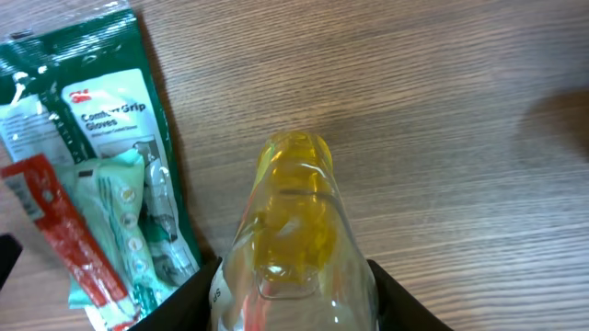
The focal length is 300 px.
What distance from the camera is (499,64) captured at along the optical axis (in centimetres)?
20.4

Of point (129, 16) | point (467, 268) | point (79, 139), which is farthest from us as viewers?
point (467, 268)

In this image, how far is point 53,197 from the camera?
7.95 inches

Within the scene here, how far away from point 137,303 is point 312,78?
0.227 m

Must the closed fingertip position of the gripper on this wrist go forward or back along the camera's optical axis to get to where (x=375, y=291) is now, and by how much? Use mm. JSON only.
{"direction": "back", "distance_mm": 19}

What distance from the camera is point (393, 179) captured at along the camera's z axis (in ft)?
0.764

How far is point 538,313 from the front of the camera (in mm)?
261

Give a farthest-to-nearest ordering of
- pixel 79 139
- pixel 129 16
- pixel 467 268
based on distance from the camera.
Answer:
pixel 467 268 → pixel 79 139 → pixel 129 16

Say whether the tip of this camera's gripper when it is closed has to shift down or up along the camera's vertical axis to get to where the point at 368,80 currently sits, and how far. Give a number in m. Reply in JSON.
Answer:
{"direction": "up", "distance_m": 0.095}

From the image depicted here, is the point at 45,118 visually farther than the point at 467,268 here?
No

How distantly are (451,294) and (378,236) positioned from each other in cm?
8.8

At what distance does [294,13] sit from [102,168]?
174 mm

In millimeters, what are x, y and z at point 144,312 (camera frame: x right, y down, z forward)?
(-137, 137, 276)

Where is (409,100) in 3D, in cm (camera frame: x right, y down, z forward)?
(8.5, -4.6, 21.4)

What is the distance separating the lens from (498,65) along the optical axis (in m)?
0.204

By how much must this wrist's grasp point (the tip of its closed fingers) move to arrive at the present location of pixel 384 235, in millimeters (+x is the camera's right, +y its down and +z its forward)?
(77, 24, 153)

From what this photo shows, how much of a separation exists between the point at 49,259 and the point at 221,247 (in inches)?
6.62

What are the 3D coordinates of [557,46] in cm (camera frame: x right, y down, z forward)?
(17.8, -7.9, 19.8)

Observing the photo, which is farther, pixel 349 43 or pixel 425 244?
pixel 425 244

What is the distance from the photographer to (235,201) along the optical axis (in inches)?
9.73

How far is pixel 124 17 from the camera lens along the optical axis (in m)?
0.205

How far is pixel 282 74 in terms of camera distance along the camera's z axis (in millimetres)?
215

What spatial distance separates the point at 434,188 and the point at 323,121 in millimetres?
102

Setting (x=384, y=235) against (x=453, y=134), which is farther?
(x=384, y=235)

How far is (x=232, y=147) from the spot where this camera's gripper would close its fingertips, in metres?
0.154

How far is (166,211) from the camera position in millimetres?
231

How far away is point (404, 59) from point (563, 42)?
0.103 meters
